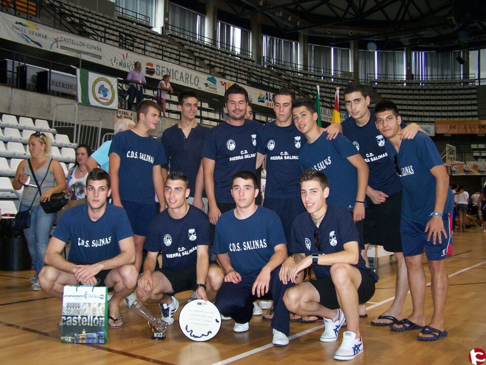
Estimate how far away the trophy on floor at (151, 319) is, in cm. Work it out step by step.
Opposite edges: (137, 299), (163, 339)
True size ≈ 33.4 cm
Apparent size = √((163 - 137)² + (339 - 299)²) = 48 px
Focal length ≈ 450 px
Distance from the camera = focal length × true size / apparent size = 450 × 33.4 / 48 = 313.1 cm
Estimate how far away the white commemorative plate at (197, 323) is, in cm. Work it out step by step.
Opposite edges: (178, 319), (221, 319)
True size ≈ 29.7 cm
Apparent size = 221 - 178 = 43 px
Distance from the camera = focal length × true size / apparent size = 450 × 29.7 / 43 = 310.8 cm
